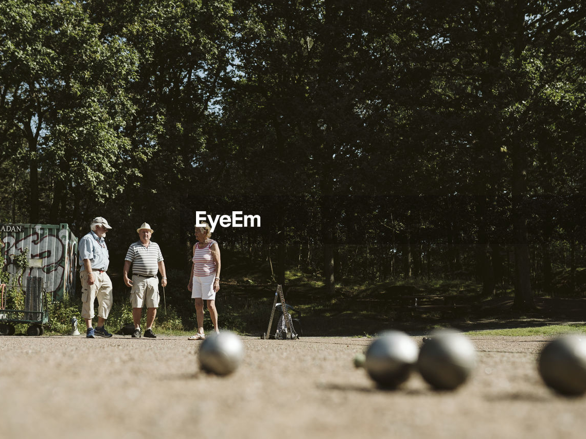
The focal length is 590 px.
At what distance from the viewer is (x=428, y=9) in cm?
2279

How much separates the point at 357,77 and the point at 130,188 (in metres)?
10.2

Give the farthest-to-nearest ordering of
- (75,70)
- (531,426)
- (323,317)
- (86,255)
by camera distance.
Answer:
(323,317), (75,70), (86,255), (531,426)

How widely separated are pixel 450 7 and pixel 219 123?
10978 mm

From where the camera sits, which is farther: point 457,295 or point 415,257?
point 415,257

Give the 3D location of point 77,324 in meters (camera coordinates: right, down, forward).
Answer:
(-5.53, 2.70, 15.06)

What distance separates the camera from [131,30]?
21.7 meters

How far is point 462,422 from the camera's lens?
3.81 metres

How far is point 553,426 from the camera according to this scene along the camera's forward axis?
3.75m

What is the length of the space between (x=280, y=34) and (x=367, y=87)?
4862 mm

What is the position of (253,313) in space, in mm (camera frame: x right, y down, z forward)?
(-1413, 3362, 21019)

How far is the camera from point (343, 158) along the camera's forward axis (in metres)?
23.6

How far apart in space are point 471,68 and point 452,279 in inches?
716

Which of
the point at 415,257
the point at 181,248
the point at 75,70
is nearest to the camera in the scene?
the point at 75,70

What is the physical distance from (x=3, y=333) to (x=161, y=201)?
430 inches

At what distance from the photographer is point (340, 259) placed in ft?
137

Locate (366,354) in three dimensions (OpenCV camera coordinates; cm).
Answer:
(65, 122, 532)

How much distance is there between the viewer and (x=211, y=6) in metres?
23.7

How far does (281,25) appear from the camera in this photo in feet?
87.9

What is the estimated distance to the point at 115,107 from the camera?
20358 millimetres

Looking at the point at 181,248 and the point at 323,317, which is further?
the point at 181,248

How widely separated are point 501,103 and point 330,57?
7.71 metres
